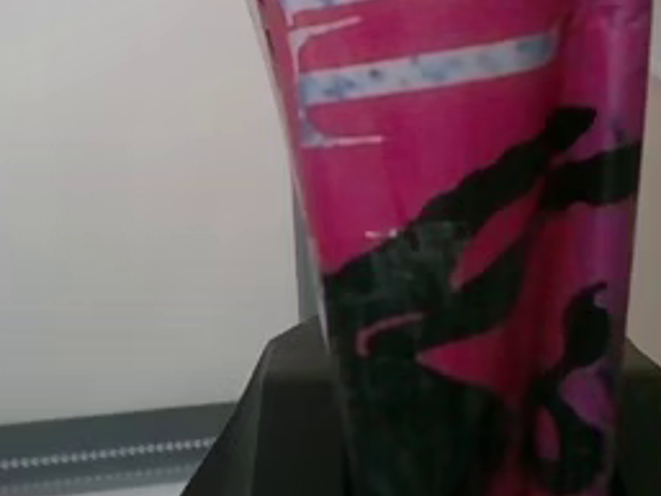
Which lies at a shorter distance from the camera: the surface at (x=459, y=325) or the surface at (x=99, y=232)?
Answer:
surface at (x=459, y=325)
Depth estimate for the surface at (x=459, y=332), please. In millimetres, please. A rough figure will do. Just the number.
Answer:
61
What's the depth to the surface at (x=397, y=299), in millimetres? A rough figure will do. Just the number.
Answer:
61
